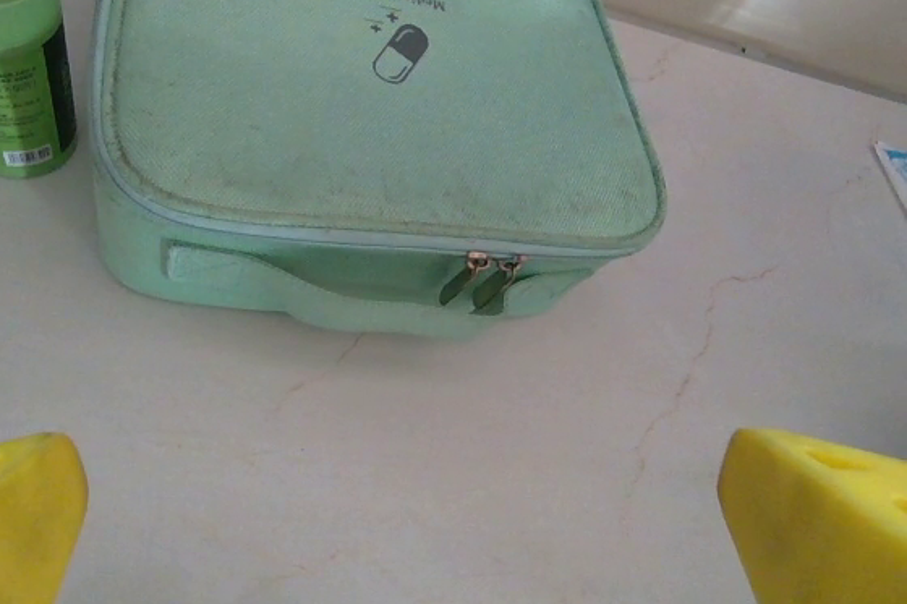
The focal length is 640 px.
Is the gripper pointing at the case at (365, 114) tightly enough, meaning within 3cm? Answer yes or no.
Yes.
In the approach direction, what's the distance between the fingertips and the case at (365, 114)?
The case at (365, 114): 19.4cm.
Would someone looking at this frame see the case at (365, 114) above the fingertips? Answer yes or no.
Yes.
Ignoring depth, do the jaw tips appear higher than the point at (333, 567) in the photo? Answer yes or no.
Yes.
